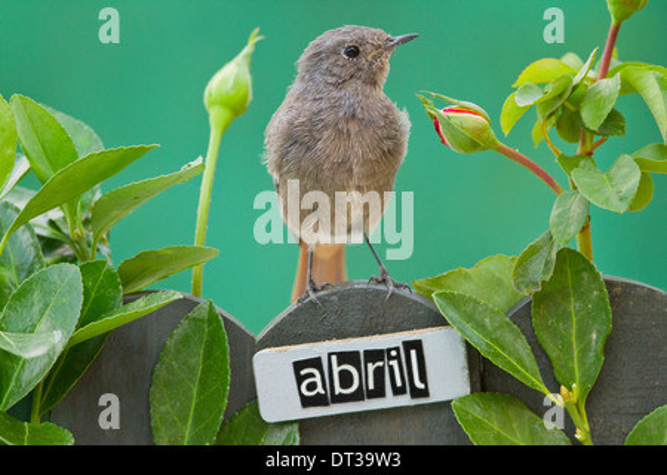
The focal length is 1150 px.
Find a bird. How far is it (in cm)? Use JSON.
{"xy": [338, 147], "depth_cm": 48.6}
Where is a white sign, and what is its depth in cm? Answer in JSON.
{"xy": [360, 374], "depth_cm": 44.4}
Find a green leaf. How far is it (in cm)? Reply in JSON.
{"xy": [572, 321], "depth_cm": 42.9}
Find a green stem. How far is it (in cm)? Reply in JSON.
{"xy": [208, 184], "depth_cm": 48.5}
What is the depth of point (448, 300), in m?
0.42
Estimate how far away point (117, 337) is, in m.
0.45
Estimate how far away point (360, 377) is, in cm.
44.4
